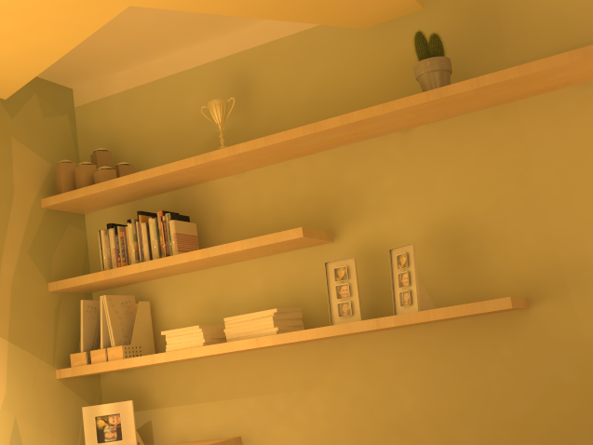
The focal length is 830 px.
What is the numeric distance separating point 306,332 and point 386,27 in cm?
134

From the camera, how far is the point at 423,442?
3.27 meters

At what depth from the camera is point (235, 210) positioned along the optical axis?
12.3 ft

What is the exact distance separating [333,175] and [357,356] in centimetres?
77

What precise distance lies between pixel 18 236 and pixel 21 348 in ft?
1.65

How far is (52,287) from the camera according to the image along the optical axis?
12.5 feet

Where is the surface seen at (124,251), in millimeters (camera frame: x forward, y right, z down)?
(3733, -779, 133)

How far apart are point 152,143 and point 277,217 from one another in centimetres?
79

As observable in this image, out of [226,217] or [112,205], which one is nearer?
[226,217]

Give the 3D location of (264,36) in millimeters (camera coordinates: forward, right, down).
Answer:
(3772, -145, -849)

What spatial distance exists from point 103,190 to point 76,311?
645 millimetres

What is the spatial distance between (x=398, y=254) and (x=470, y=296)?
0.34m

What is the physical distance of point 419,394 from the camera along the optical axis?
10.8ft

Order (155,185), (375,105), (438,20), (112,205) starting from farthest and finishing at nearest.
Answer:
(112,205) → (155,185) → (438,20) → (375,105)

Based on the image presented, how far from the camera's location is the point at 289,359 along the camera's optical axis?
3.56 m

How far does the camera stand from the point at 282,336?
325 centimetres

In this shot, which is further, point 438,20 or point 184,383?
point 184,383

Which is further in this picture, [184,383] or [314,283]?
[184,383]

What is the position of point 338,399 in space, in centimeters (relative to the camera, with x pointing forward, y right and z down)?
(345, 17, 74)

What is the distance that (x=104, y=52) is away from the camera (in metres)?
3.87

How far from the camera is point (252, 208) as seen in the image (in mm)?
3717

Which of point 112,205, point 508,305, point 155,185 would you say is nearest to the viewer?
point 508,305

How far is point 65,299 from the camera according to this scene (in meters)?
3.91
